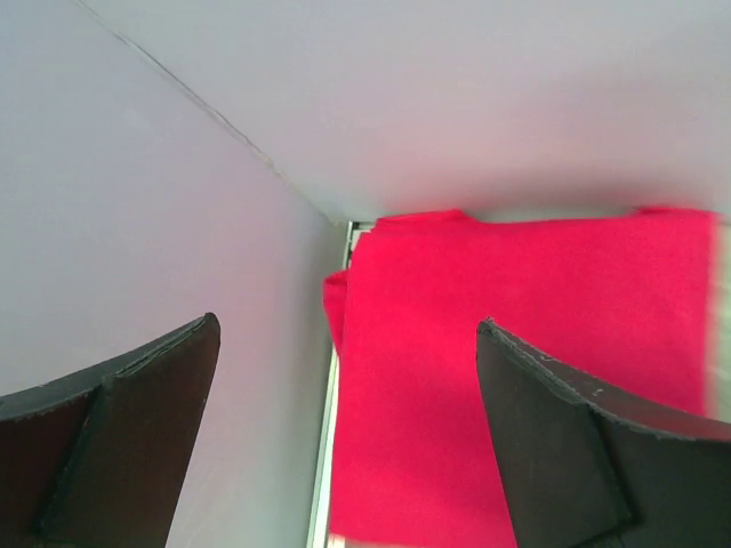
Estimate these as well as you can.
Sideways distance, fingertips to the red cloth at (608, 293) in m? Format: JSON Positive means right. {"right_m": 0.172}
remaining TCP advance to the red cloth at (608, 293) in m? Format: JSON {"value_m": 0.106}
